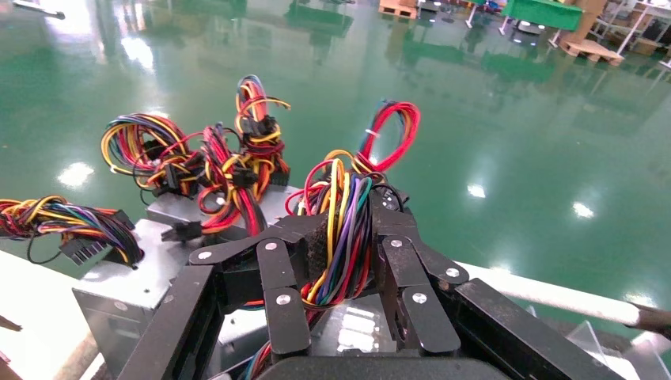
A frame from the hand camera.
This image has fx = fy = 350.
the spot at (426, 259) z distance from camera - 0.11 metres
range to the spot at (638, 324) - 0.46 metres
the spot at (89, 176) to the spot at (365, 63) dist - 2.54 metres
camera depth of the spot at (89, 176) - 1.71 metres
distance from camera to the spot at (292, 60) - 3.21 metres
real distance the spot at (638, 324) to the spot at (38, 66) - 3.39 metres
